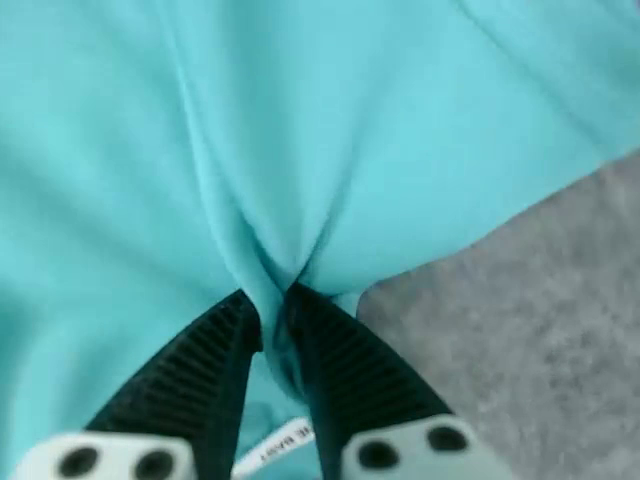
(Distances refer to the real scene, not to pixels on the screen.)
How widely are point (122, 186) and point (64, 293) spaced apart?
0.116 feet

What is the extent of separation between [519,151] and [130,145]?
3.84 inches

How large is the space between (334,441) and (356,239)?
54mm

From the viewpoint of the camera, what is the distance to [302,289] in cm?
12.4

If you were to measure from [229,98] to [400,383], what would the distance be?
76 millimetres

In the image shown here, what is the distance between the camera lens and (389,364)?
9.7 centimetres

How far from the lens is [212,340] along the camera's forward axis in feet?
0.342

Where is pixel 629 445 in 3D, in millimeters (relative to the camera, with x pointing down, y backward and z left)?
(72, -153, -107)

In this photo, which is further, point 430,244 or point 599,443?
point 599,443

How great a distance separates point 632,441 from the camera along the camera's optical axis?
5.99 inches

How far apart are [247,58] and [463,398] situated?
0.116m

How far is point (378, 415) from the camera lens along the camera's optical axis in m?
0.085

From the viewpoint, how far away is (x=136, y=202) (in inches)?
4.82

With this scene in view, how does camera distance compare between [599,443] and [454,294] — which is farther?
[599,443]

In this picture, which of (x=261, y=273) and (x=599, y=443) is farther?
(x=599, y=443)

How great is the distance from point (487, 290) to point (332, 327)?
4.7cm

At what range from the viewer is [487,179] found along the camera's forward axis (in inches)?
4.46

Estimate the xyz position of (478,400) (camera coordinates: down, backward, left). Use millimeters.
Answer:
(52, -141, -51)

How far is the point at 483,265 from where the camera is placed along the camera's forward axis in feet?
0.402

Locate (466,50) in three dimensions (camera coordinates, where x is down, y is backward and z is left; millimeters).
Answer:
(-42, -104, -35)

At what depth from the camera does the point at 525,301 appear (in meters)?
0.128
